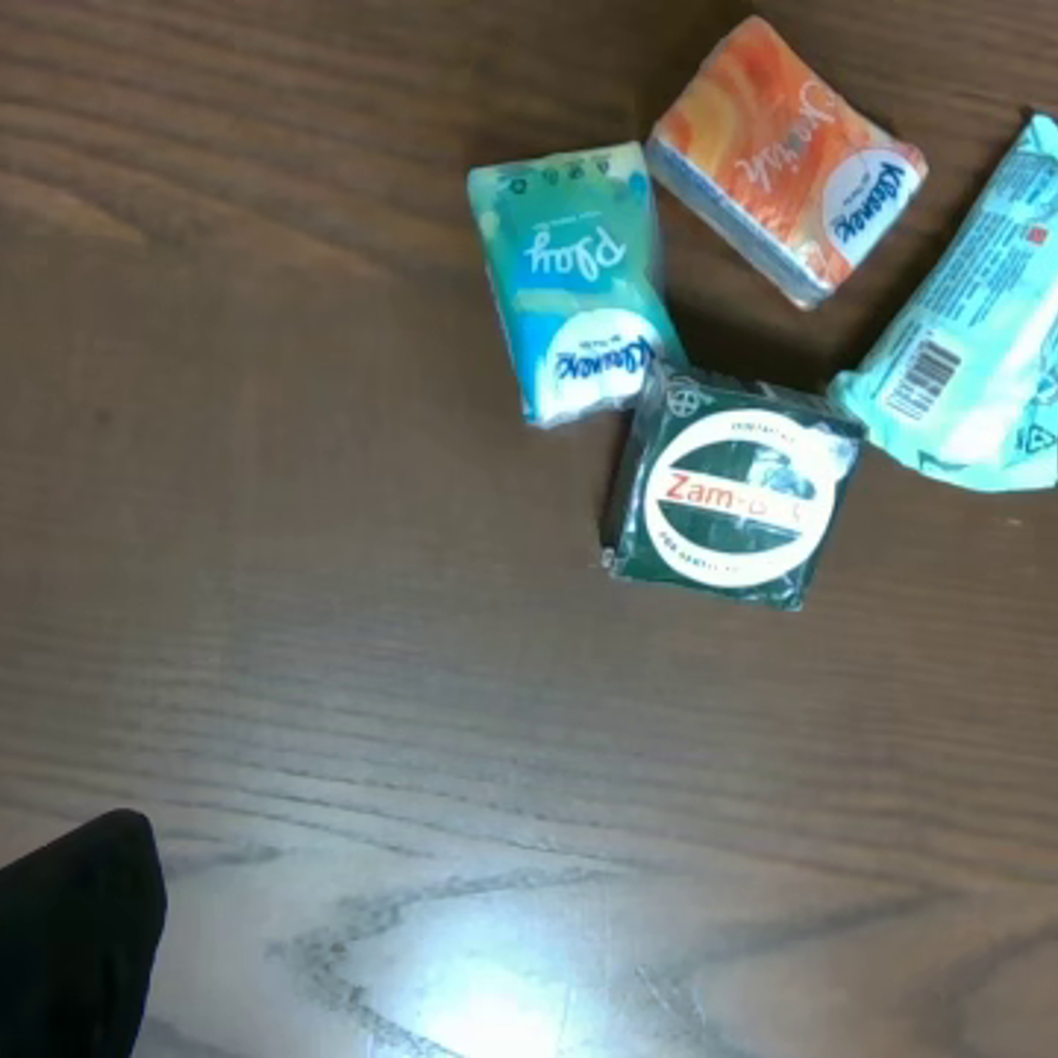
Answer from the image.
Query: distance camera the orange pack
Result: 0.283 m
Query: the orange pack how wide
Result: 0.072 m
